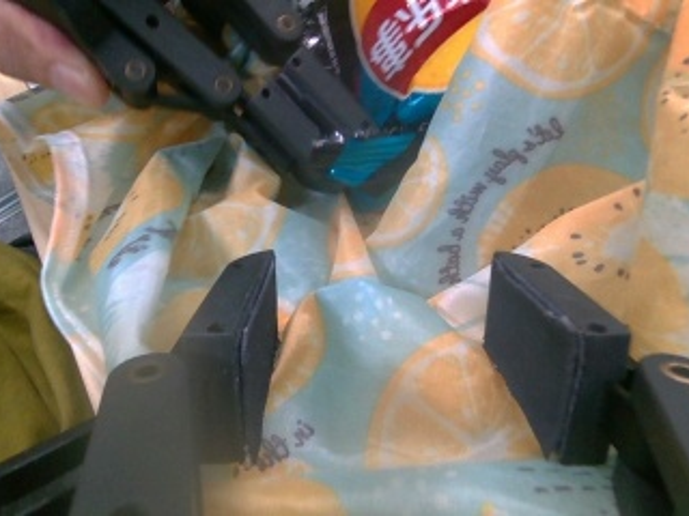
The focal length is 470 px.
(1) Where in the image do you see the chips bag, and how far from the camera (in mm)? Format: JSON
Solution: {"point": [414, 41], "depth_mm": 137}
(2) Give me the range from the camera to the cloth bag @ (446, 396). Give it in mm. A rough figure will do. Format: JSON
Solution: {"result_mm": 98}
